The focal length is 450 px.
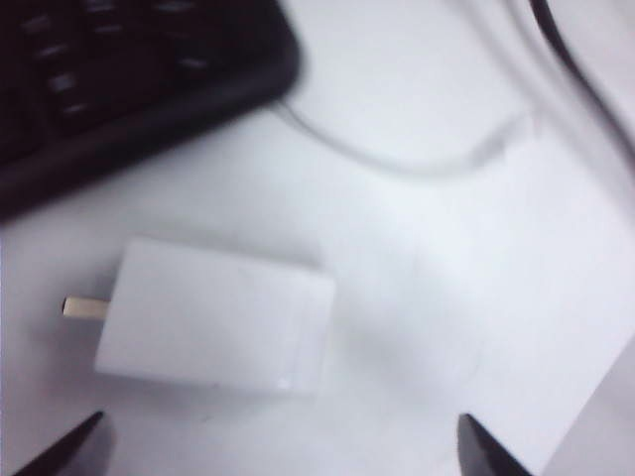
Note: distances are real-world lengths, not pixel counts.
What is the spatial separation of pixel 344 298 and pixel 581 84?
15.0cm

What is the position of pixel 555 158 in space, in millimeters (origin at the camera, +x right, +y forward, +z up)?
(101, 200, 36)

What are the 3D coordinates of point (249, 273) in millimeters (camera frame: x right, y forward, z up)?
(-24, 140, -11)

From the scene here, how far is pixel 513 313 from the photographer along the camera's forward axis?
0.184m

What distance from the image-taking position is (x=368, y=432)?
0.167m

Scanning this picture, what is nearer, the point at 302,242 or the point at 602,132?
the point at 302,242

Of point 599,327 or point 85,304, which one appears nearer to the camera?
point 85,304

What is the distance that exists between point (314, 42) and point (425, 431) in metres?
0.162

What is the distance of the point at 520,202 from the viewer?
0.193m

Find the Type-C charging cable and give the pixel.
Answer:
(397,164)

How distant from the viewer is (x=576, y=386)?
18.4cm

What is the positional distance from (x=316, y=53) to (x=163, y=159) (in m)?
0.076

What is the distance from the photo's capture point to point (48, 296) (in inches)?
6.17

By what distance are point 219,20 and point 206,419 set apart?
0.442 ft

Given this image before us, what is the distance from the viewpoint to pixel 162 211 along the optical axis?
167 mm

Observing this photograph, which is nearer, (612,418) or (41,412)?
(41,412)

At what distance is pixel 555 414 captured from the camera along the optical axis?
180mm

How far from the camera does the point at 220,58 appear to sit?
14.5 cm
